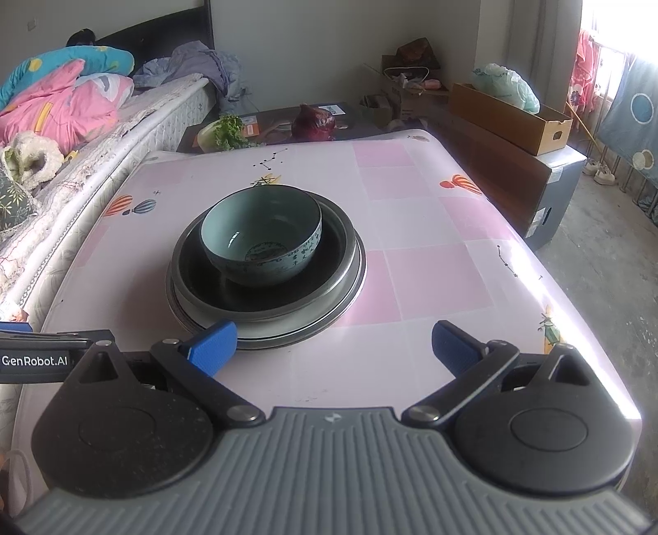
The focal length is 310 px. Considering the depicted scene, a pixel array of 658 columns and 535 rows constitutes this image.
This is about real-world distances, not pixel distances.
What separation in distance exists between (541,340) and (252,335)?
27.0 cm

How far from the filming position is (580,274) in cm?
94.3

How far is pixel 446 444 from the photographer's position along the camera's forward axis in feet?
0.151

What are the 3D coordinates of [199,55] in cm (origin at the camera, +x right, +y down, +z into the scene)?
(-69.3, -102.0, 125.5)

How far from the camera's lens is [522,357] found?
79 millimetres

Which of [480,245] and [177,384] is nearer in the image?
[177,384]

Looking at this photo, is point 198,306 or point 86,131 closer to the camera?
point 198,306

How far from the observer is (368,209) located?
40.7 centimetres

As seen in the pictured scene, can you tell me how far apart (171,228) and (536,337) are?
0.464 meters

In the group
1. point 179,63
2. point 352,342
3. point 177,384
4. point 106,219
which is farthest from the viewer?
point 179,63

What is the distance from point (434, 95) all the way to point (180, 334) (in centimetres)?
162.3

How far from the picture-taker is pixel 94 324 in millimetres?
265

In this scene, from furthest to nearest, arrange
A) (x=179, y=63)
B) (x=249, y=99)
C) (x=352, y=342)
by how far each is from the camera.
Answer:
1. (x=249, y=99)
2. (x=179, y=63)
3. (x=352, y=342)

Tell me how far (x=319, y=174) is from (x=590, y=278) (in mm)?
1179

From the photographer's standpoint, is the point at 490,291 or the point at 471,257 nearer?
the point at 490,291

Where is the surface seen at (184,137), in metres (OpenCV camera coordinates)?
(-0.435, -0.337, 0.787)

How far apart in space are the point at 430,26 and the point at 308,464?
1.994m

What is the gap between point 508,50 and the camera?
1.099m

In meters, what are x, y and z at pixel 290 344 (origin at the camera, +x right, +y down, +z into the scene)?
(-0.032, 0.070, 0.226)

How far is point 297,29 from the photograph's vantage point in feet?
4.804

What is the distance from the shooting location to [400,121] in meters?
1.562

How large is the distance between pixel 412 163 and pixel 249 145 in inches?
13.81

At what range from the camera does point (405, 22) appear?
1.461 metres
